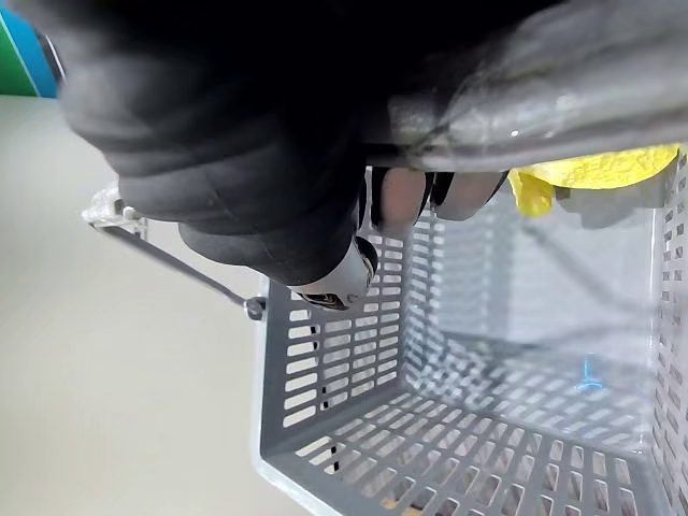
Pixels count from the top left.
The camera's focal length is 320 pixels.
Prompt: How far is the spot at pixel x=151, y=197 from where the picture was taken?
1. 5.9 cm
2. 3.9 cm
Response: 1. 5.9 cm

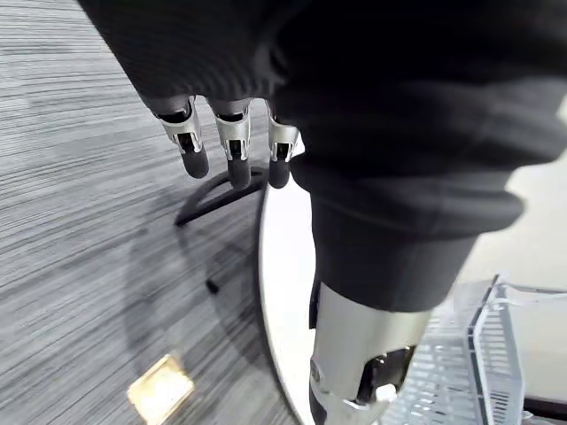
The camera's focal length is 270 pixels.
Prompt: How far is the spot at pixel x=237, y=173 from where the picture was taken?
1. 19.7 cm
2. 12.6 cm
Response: 1. 19.7 cm

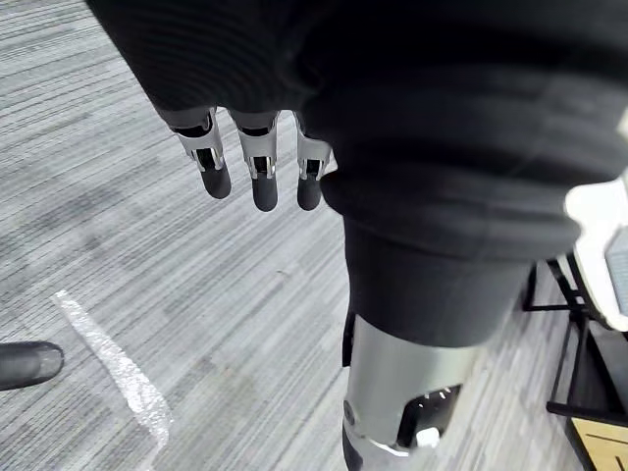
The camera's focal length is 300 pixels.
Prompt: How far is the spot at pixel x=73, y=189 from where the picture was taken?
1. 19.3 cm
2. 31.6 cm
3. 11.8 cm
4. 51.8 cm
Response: 4. 51.8 cm

